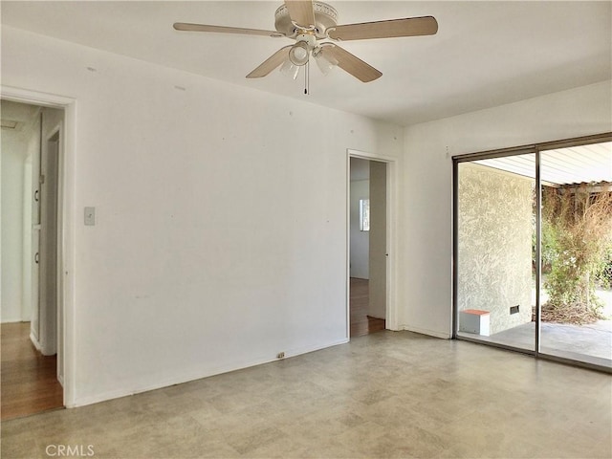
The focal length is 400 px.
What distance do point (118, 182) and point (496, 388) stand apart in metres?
3.31

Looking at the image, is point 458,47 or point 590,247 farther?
point 590,247

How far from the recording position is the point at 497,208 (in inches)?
191

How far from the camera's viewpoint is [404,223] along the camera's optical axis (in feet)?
16.6

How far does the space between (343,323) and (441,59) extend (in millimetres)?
2788

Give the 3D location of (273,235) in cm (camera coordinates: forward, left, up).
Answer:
(380, 32, -6)

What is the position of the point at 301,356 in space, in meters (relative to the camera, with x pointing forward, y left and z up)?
(3.94, 0.04, -1.26)

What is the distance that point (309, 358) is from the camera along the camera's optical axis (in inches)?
153

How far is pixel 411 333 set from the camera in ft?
15.9

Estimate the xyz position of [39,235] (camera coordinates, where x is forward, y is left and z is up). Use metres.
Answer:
(4.12, 2.77, -0.06)

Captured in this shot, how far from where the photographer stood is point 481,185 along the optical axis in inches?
189

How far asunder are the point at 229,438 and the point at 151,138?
87.5 inches

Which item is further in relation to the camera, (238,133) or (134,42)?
(238,133)

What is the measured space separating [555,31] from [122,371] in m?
3.81

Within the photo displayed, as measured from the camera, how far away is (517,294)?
183 inches

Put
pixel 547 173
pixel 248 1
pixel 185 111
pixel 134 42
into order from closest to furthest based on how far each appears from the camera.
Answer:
pixel 248 1 → pixel 134 42 → pixel 185 111 → pixel 547 173

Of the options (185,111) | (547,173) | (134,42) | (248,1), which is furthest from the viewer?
(547,173)

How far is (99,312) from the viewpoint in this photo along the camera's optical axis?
9.45 ft

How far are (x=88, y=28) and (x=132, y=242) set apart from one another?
147 centimetres

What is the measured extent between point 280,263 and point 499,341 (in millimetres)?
2553

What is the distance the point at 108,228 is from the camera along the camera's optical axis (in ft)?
9.55

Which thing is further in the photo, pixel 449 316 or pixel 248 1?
pixel 449 316

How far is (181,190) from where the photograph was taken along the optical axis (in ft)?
10.6
